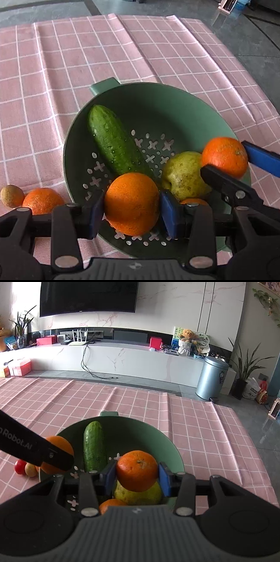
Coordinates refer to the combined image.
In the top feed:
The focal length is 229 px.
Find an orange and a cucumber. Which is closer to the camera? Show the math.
Orange: at (132, 203), depth ≈ 12.9 cm
Cucumber: at (115, 142), depth ≈ 21.2 cm
Compare the depths: 12.9 < 21.2
Closer: orange
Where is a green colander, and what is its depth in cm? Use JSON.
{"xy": [164, 101], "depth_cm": 27.2}
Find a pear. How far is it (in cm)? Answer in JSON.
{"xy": [182, 175], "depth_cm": 23.3}
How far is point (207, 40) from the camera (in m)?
0.50
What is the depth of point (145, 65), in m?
0.38
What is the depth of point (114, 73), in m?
0.36
